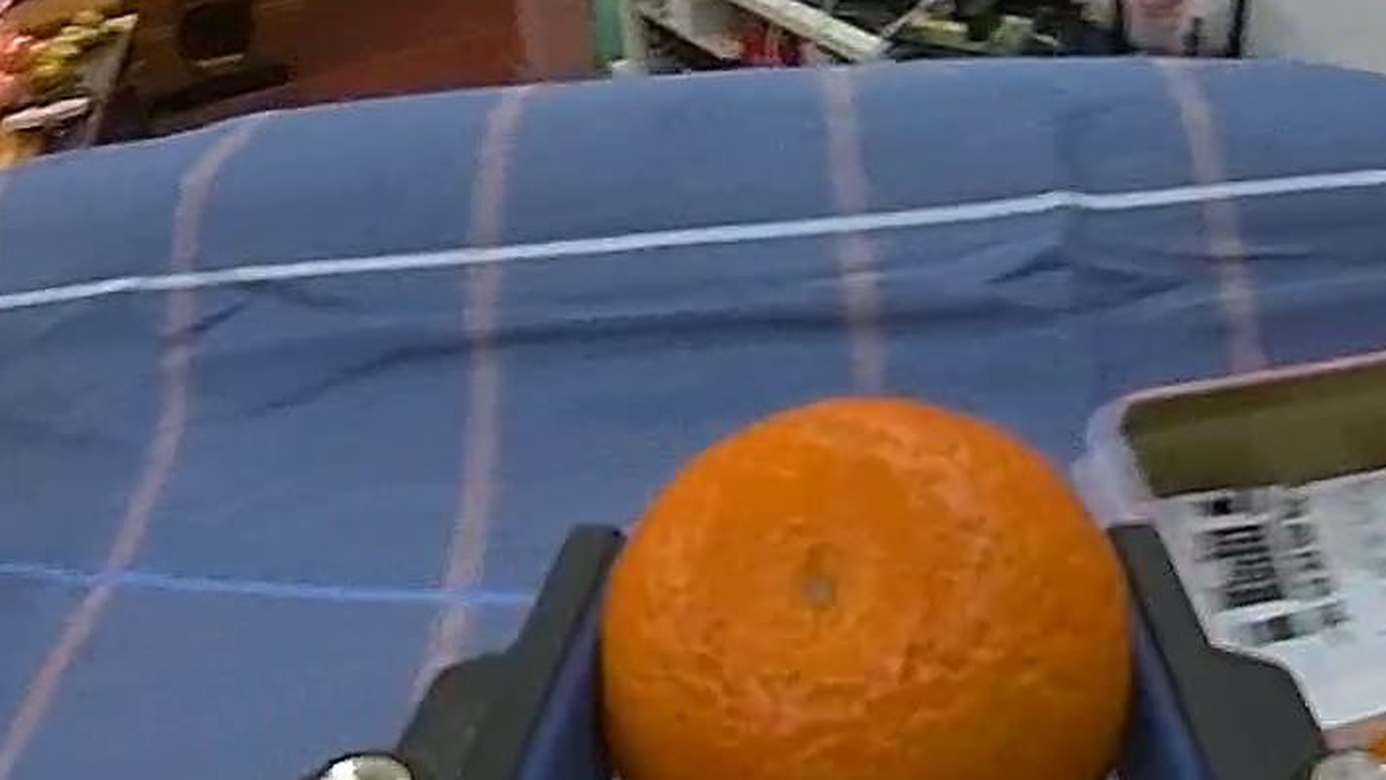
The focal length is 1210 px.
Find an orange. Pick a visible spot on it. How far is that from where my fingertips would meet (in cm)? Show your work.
Where the fingertips would meet: pixel (858, 567), depth ≈ 13.1 cm
Orange: pixel (869, 615), depth ≈ 8.9 cm
Ahead = object depth - fingertip depth = 8.9 - 13.1 = -4.2 cm
Right of the fingertips ≈ 0.1 cm
Down from the fingertips ≈ -0.7 cm
Straight-line distance = √(ahead² + right² + down²) = √((-4.2)² + 0.1² + (-0.7)²) = 4.3 cm
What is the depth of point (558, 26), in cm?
331.4
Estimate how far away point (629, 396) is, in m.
0.27
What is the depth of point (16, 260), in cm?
29.7
